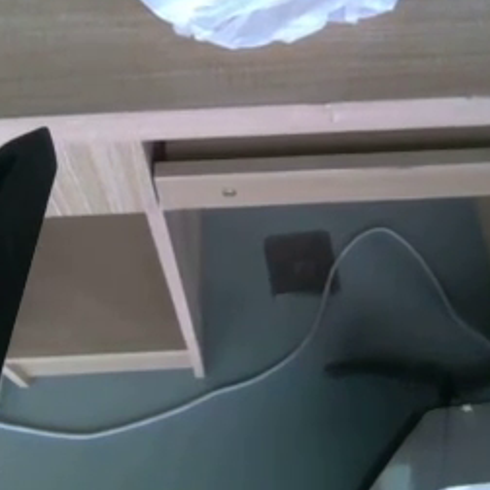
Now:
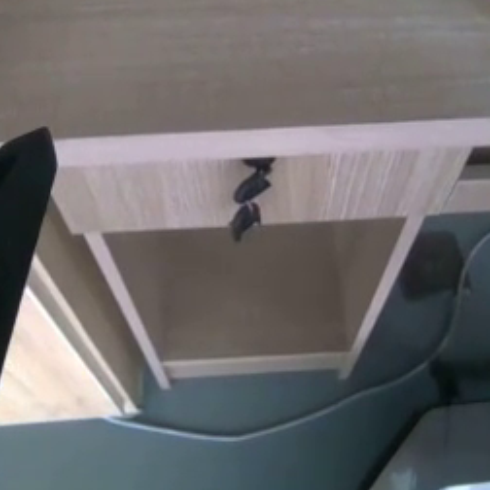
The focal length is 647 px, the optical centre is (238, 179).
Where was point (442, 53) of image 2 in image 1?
[92, 49]
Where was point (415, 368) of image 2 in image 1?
[274, 366]
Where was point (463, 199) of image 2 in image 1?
[173, 194]
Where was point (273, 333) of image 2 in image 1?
[118, 330]
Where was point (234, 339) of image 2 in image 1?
[78, 336]
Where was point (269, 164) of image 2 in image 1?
out of view
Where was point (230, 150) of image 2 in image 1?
out of view
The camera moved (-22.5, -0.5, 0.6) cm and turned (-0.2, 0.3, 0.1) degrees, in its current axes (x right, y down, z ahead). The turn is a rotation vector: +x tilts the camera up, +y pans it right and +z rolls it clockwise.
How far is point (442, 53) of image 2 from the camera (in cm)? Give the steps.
Same point in image 1: (92, 49)
Lens distortion: small
Without the rotation = (92, 49) rotated by (0.2, -0.3, -0.1) degrees = (88, 47)
Disparity in x = 88 - 442 = -354 px
Pixels from centre = 88 - 238 = -150 px
Depth = (focal length * move right - pixels from centre * move ahead) / disparity = (647 * (-22.5) - (-150) * 0.6) / (-354) = (-14557.5 - (-90)) / (-354) = -14467.5 / (-354) = 40.9 cm
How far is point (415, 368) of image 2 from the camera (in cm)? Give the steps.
Same point in image 1: (274, 366)
Lens distortion: small
Without the rotation = (274, 366) rotated by (0.2, -0.3, -0.1) degrees = (271, 363)
Disparity in x = 271 - 415 = -144 px
Pixels from centre = 271 - 238 = 33 px
Depth = (focal length * move right - pixels from centre * move ahead) / disparity = (647 * (-22.5) - 33 * 0.6) / (-144) = (-14557.5 - 19.8) / (-144) = -14577.3 / (-144) = 101.2 cm
